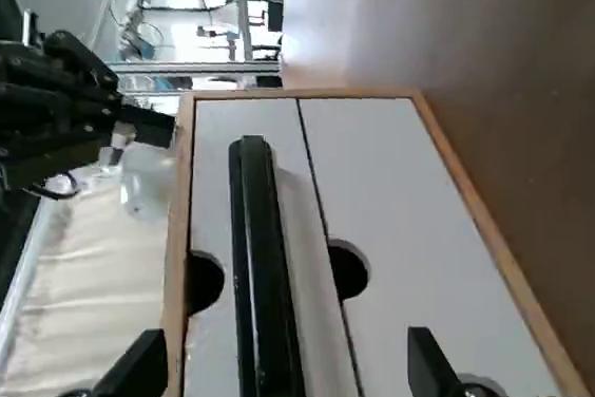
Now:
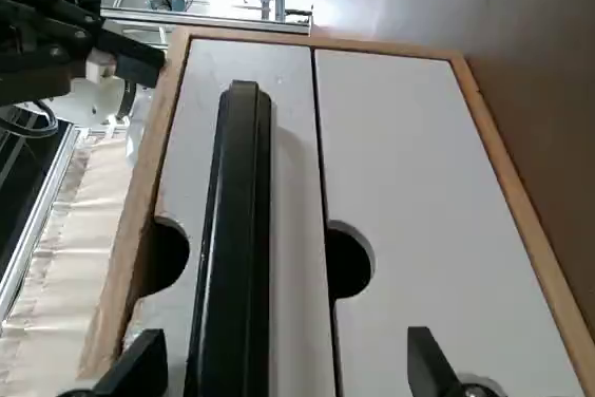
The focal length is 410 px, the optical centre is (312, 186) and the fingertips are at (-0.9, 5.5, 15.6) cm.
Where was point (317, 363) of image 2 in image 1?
[336, 355]
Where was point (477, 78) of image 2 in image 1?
[434, 110]
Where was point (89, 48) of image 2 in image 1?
[113, 121]
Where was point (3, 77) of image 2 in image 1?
[51, 155]
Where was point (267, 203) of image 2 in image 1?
[281, 230]
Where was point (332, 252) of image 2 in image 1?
[335, 265]
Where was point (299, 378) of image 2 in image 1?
[324, 365]
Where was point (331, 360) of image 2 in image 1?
[348, 351]
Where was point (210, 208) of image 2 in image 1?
[239, 239]
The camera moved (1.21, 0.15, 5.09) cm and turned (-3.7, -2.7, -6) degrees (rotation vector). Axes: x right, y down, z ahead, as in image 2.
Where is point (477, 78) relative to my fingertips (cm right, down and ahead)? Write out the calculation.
Same point in image 1: (434, 110)
Lens distortion: small
Corrected for the turn = (434, 110) rotated by (3.7, 2.7, 6) degrees = (466, 96)
Disparity in y = 96 − 78 = 18 px
Pixels from centre = 96 − 186 = -90 px
Depth = (focal length × move down − pixels from centre × move ahead) / disparity = (410 × 0.15 − (-90) × 5.09) / 18 = (61.5 − (-458.1)) / 18 = 519.6 / 18 = 28.9 cm
Right of the camera = (x − centre x) × depth / focal length = (477 − 312) × 28.9 / 410 = 11.6 cm
Down from the camera = (y − centre y) × depth / focal length = (78 − 186) × 28.9 / 410 = -7.6 cm
Offset = (right, down, depth) − fingertips = (11.6, -7.6, 28.9) − (-0.9, 5.5, 15.6) = (12.5, -13.1, 13.3) cm
Would the fingertips close on that exact spot? no
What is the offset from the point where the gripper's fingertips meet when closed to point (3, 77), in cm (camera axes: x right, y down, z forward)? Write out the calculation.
Same point in image 1: (51, 155)
Lens distortion: small
Corrected for the turn = (51, 155) rotated by (3.7, 2.7, 6) degrees = (81, 104)
Disparity in x = 81 − 3 = 78 px
Pixels from centre = 81 − 312 = -231 px
Depth = (focal length × move right − pixels from centre × move ahead) / disparity = (410 × 1.21 − (-231) × 5.09) / 78 = (496.1 − (-1175.79)) / 78 = 1671.89 / 78 = 21.4 cm
Right of the camera ≈ -16.3 cm
Down from the camera ≈ -5.8 cm
Offset = (right, down, depth) − fingertips = (-16.3, -5.8, 21.4) − (-0.9, 5.5, 15.6) = (-15.4, -11.3, 5.8) cm
Would the fingertips close on that exact spot? no
